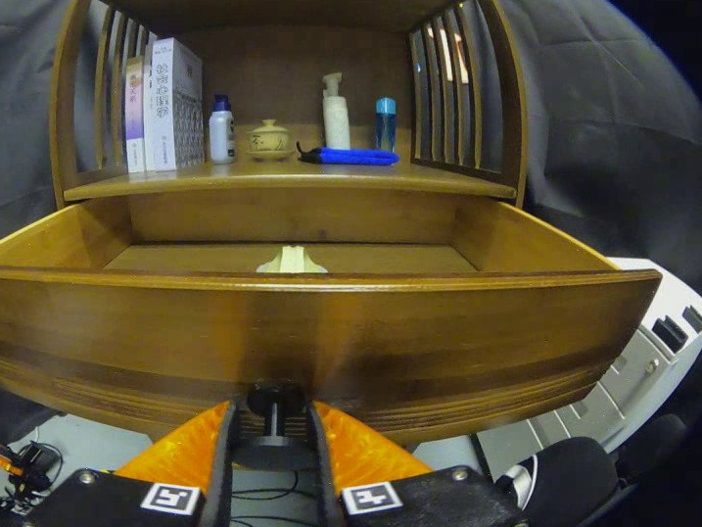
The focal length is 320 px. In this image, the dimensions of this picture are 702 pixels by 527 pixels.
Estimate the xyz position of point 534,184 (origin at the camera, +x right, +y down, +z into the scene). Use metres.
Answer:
(0.661, -0.307, 0.957)

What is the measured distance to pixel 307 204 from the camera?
1.356ft

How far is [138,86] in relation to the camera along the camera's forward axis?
1.119ft

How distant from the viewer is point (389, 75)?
563 millimetres

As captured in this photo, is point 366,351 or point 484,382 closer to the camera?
point 366,351

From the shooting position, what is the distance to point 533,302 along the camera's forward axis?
0.466 feet

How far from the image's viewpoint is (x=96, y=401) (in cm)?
13.0

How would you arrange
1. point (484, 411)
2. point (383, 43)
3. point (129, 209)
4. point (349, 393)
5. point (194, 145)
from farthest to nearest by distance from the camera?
1. point (383, 43)
2. point (194, 145)
3. point (129, 209)
4. point (484, 411)
5. point (349, 393)

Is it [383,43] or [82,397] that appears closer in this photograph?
[82,397]

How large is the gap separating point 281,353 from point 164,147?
15.74 inches

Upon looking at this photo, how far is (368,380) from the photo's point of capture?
0.144m

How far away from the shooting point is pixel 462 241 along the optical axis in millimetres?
433

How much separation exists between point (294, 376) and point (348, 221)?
1.052 ft

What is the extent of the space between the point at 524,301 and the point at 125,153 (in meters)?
0.537

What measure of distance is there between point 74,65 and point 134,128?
182mm

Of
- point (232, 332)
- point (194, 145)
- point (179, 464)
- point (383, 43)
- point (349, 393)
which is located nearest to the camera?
point (179, 464)

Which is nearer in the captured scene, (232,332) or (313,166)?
(232,332)

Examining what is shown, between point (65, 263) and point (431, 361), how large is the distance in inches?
14.23

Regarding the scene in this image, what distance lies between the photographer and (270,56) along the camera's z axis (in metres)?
0.503

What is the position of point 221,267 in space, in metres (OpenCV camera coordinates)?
(-0.147, 0.005, 0.345)

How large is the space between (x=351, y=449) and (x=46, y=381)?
19.4cm

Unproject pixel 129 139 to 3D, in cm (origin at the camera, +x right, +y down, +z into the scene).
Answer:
(-32.9, -23.1, 37.7)

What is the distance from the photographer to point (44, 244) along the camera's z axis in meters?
0.207
